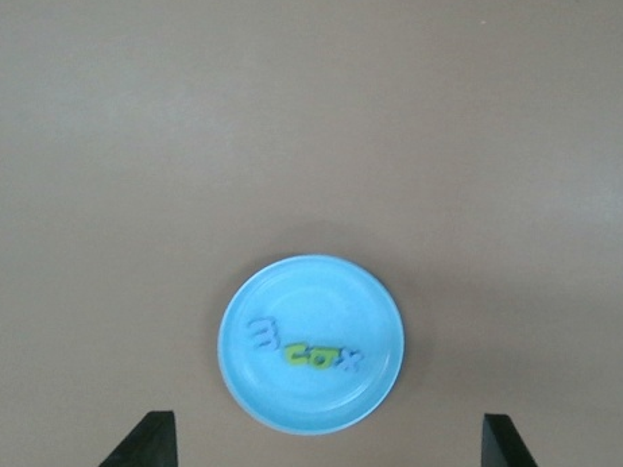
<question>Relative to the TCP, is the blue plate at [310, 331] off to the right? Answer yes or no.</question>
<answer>No.</answer>
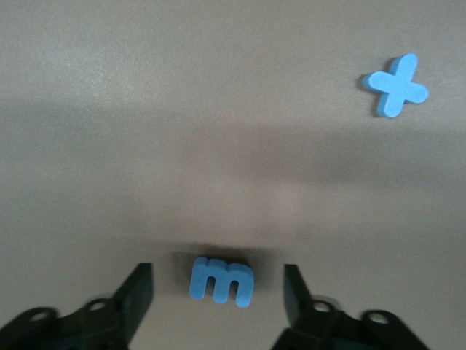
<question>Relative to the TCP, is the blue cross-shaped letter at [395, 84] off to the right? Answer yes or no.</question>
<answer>Yes.</answer>
